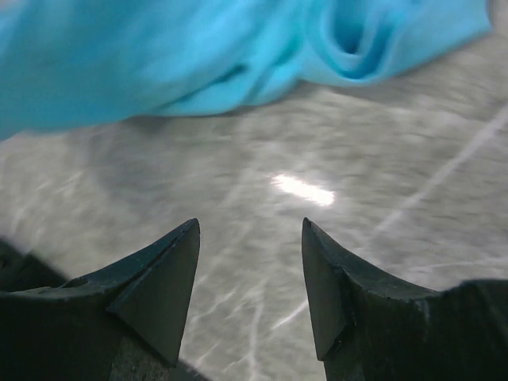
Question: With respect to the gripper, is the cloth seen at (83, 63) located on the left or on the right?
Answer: left

